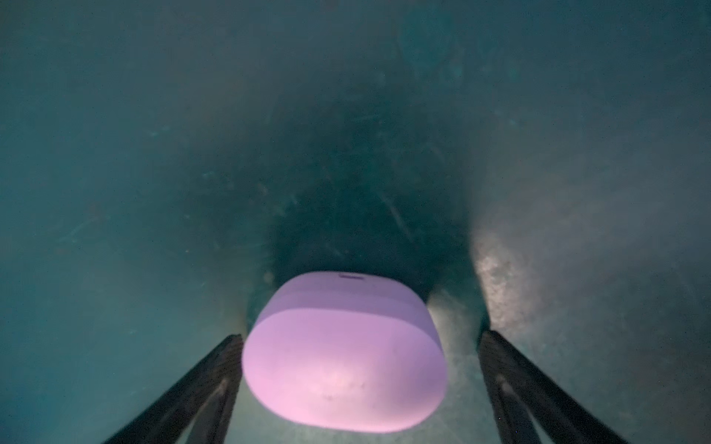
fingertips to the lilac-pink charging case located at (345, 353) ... 27 millimetres
